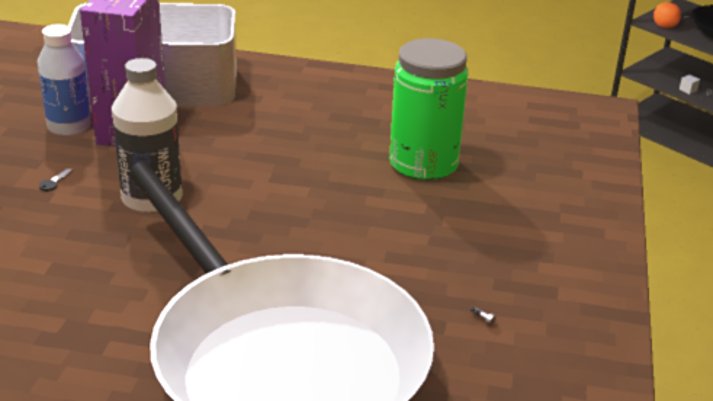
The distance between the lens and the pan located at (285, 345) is 95.8 cm.
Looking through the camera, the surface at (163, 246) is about 108.5 cm away.
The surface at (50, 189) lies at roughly 116.1 cm from the camera.
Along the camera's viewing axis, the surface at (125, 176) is 112.0 cm out.
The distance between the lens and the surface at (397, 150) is 120.4 cm.
